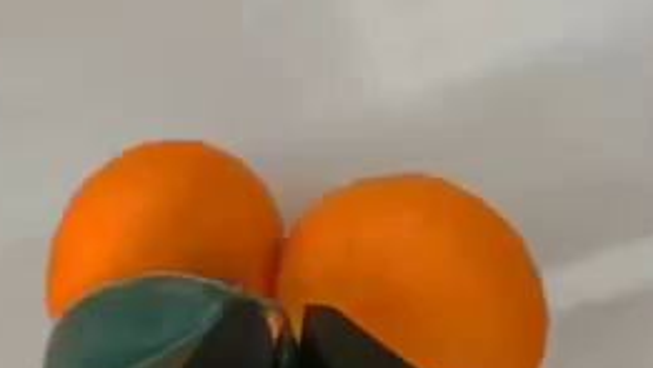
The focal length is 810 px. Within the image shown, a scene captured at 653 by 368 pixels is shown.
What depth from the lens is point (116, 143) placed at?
0.674 ft

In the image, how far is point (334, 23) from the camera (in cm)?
20.9

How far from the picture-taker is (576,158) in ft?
0.670

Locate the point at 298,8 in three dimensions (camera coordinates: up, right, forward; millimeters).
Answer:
(44, -8, 209)

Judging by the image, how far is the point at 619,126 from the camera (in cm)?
20.5

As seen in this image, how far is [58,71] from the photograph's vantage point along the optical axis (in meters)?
0.207

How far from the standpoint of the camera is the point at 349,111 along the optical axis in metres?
0.206

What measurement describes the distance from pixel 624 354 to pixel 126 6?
0.490ft

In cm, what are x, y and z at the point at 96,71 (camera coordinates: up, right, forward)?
(3.0, -6.1, 20.8)

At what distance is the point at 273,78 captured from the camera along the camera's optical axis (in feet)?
0.681

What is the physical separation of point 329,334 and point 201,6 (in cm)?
13.5

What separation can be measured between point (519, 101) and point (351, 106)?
4.0 cm

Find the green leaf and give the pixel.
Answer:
[116, 346]

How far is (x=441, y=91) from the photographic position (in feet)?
0.679
